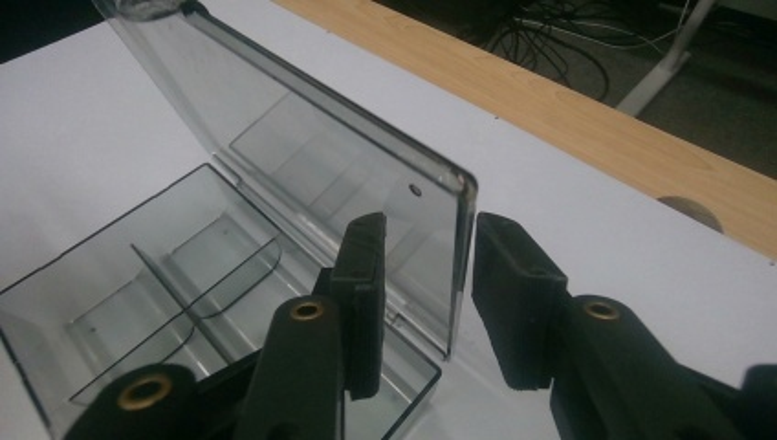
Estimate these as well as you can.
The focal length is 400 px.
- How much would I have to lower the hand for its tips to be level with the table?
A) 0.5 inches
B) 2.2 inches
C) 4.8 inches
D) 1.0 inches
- C
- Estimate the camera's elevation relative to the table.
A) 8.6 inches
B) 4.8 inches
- A
